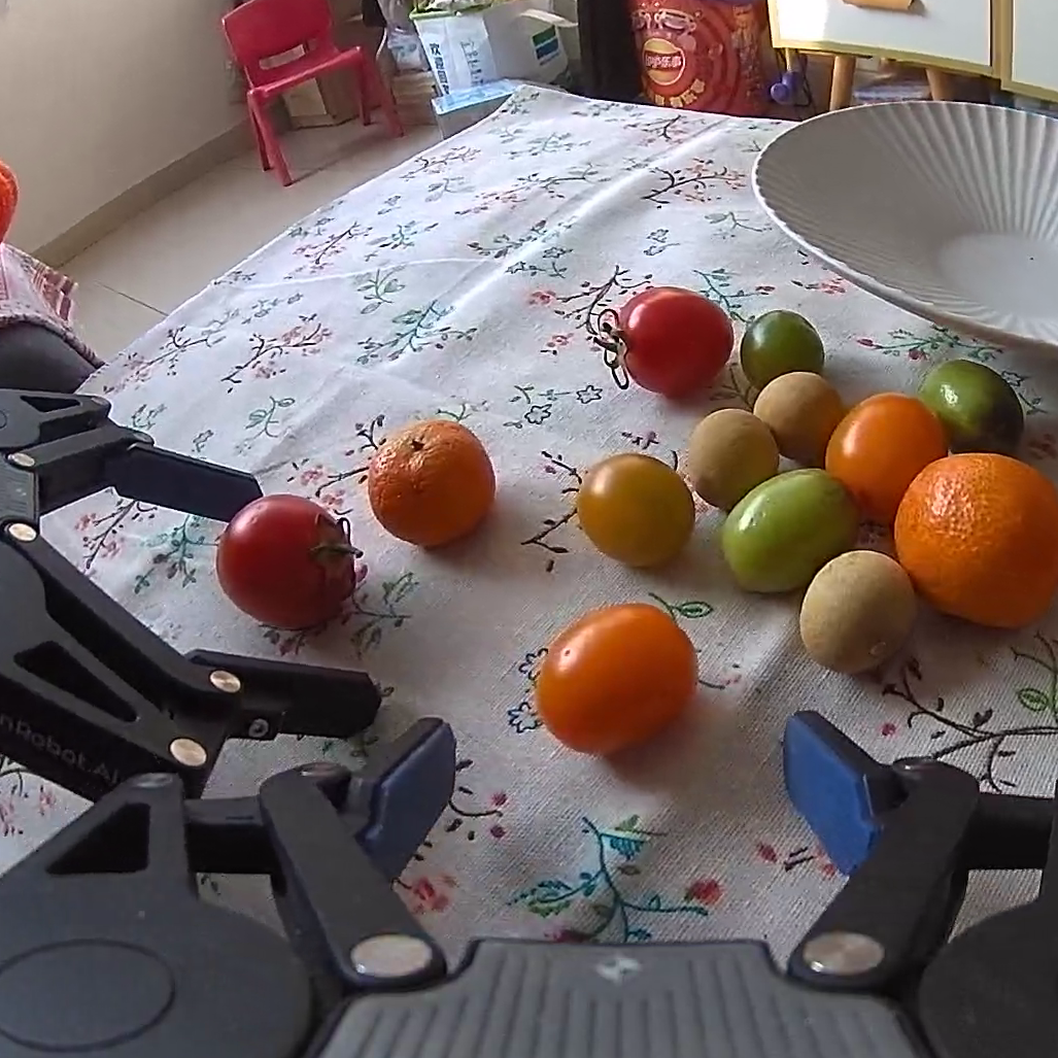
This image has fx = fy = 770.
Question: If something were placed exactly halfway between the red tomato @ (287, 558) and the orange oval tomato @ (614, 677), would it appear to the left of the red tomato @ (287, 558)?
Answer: No

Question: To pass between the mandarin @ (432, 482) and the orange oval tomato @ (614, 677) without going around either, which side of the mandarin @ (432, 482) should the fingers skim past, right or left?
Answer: Right

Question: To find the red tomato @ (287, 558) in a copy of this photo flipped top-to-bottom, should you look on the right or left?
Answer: Left

